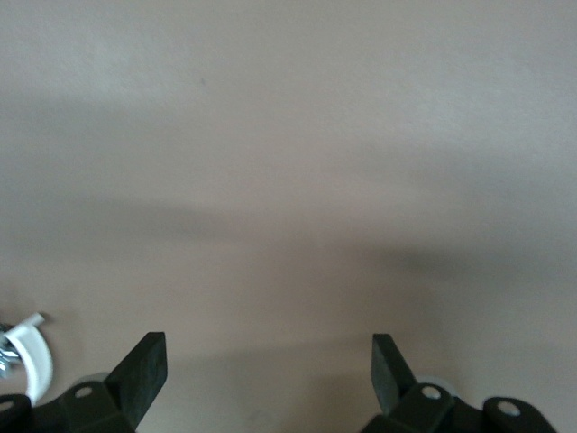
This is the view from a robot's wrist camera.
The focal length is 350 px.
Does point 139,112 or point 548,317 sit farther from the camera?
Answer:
Point 548,317, I'd say.
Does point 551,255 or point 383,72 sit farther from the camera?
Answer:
Point 551,255, I'd say.
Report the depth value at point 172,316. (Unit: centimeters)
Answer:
Roughly 38.4 cm from the viewpoint.
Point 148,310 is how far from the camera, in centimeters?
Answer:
38.1 cm from the camera.
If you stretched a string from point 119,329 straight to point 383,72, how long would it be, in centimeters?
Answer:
I get 38.3 cm.
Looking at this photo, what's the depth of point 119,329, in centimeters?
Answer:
38.8 cm.
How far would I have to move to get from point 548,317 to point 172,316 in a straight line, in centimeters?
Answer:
They're about 42.2 cm apart.
